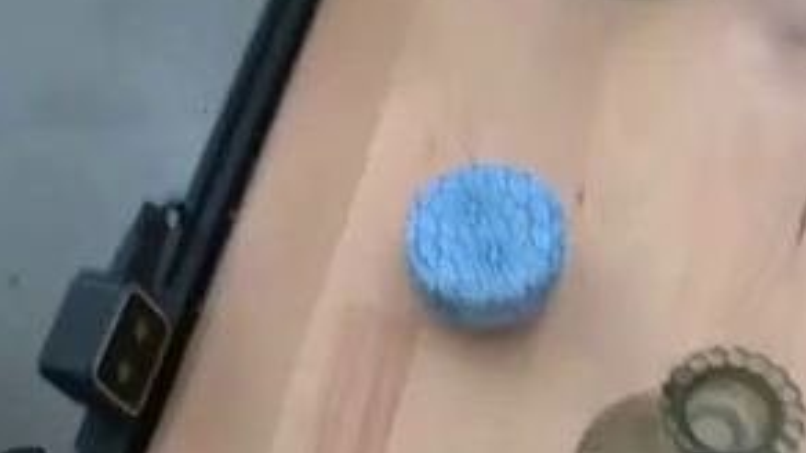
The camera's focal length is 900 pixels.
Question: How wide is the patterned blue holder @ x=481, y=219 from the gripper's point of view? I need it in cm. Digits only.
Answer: 5.9

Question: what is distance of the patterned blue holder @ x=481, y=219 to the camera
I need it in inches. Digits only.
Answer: 13.6

